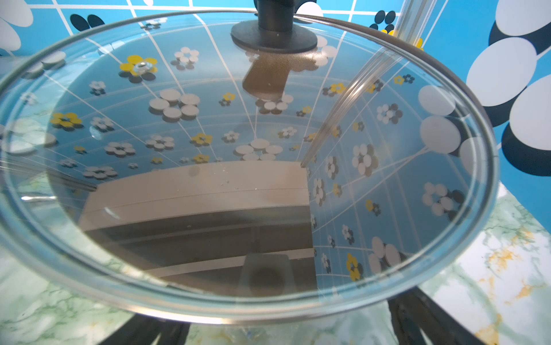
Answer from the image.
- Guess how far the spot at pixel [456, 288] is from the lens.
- 155 mm
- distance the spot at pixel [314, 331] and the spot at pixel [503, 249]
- 191 mm
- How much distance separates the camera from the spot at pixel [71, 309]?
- 131 mm
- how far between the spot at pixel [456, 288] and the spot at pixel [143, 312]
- 211 mm
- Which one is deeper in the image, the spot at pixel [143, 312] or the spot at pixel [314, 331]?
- the spot at pixel [314, 331]
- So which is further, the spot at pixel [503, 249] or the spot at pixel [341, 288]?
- the spot at pixel [503, 249]
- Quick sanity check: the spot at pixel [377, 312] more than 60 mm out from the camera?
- yes
